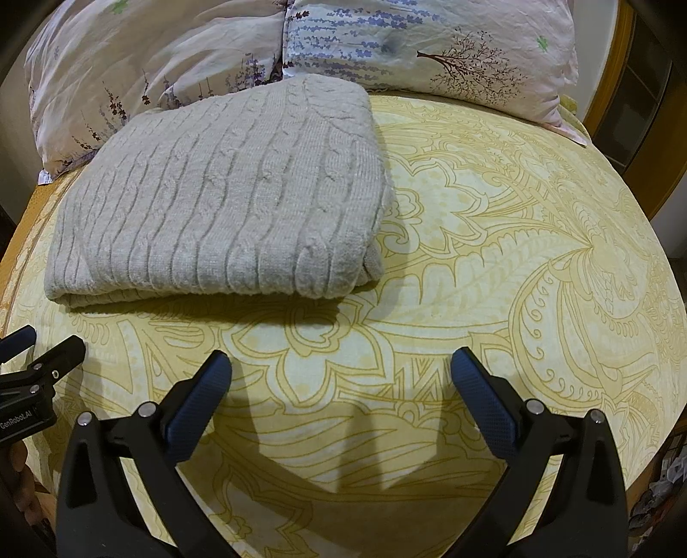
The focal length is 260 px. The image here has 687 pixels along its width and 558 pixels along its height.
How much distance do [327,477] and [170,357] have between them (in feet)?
0.32

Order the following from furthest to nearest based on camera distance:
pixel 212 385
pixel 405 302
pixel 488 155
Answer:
pixel 488 155 > pixel 405 302 > pixel 212 385

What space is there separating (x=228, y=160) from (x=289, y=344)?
0.293 ft

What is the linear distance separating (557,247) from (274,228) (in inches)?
6.94

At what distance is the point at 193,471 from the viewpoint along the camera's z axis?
0.282 feet

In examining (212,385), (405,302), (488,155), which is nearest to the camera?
(212,385)

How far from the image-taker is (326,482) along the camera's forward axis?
0.09 metres

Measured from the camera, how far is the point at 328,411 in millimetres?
101

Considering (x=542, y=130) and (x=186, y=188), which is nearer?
(x=186, y=188)

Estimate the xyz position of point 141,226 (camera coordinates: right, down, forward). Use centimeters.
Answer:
(-9.6, -2.7, 9.7)

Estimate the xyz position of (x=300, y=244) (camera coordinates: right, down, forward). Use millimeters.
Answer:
(-15, -13, 90)

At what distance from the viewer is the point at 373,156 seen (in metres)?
0.10

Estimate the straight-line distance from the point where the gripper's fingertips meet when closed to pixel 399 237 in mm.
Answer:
69

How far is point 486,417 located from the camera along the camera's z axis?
0.237ft

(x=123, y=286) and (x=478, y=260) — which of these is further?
(x=478, y=260)

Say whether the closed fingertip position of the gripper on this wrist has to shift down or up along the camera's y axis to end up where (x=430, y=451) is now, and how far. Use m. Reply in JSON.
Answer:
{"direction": "down", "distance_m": 0.036}

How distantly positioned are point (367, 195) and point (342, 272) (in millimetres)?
31

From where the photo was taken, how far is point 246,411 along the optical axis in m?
0.10

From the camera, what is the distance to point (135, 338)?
113 millimetres

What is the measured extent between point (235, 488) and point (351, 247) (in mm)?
116

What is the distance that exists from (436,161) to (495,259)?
0.258ft

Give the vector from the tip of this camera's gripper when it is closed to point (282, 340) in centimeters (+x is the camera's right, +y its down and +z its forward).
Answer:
(-2.9, -1.0, -1.3)

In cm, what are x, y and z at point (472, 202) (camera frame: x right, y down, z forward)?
(8.2, -5.1, 14.7)

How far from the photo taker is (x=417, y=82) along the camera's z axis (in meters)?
0.20

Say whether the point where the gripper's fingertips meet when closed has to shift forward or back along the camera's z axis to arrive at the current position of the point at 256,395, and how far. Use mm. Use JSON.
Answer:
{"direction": "back", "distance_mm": 24}

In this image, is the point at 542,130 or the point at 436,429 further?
the point at 542,130

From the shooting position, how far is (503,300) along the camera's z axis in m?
0.12
